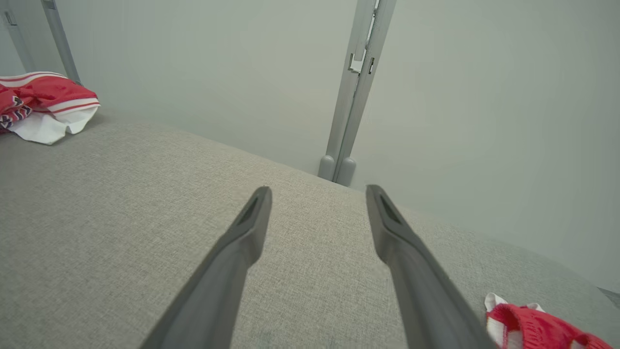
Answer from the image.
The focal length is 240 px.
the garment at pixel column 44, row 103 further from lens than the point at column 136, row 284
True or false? true
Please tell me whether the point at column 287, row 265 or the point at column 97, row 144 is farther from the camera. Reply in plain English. Between the point at column 97, row 144 and the point at column 287, row 265, the one that lies farther from the camera is the point at column 97, row 144.
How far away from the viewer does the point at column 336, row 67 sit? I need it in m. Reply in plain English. The point at column 336, row 67 sits 0.533 m from the camera.
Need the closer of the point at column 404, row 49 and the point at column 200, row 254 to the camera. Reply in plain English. Weighing the point at column 404, row 49 against the point at column 200, row 254 for camera distance, the nearer is the point at column 200, row 254.
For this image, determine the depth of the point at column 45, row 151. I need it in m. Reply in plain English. The scene depth at the point at column 45, row 151 is 0.292 m.
